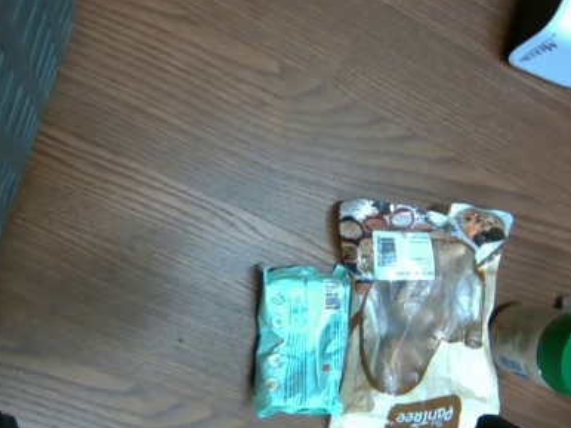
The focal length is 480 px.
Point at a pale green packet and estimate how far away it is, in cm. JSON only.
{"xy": [305, 293], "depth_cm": 38.2}
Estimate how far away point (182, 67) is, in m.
0.376
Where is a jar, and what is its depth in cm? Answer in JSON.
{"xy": [561, 348], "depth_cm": 36.6}
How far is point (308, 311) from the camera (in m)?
0.383
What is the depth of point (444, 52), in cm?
42.0
